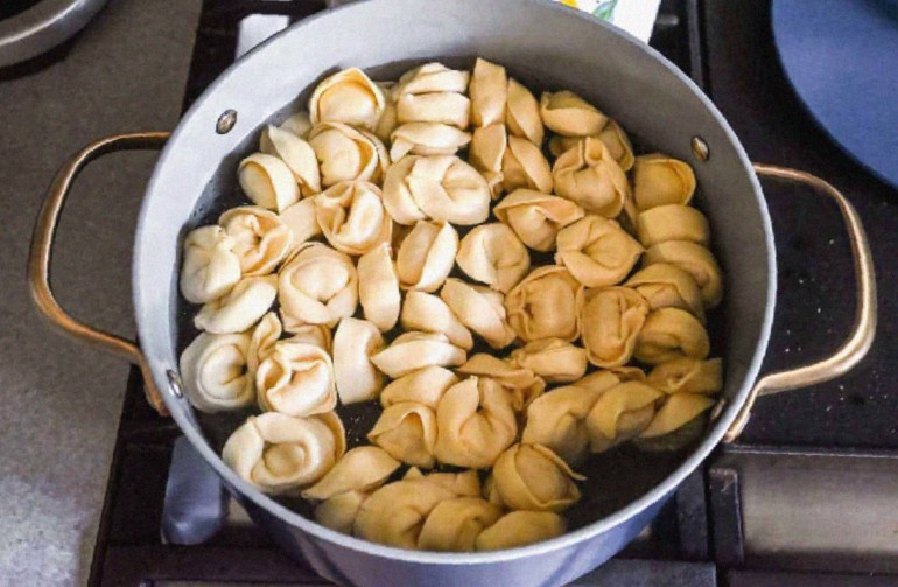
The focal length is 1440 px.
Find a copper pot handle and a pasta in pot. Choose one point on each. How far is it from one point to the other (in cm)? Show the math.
Copper pot handle: at (47, 251), depth ≈ 48.0 cm
Pasta in pot: at (285, 451), depth ≈ 51.7 cm
Gap in the image plane ≈ 10.3 cm
Depth gap = 51.7 − 48.0 = 3.7 cm
Straight-line distance = √(gap in the image plane² + depth gap²) = √(10.3² + 3.7²) = 10.9 cm
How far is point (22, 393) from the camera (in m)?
0.587
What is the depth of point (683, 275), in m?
0.542
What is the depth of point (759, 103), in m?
0.584
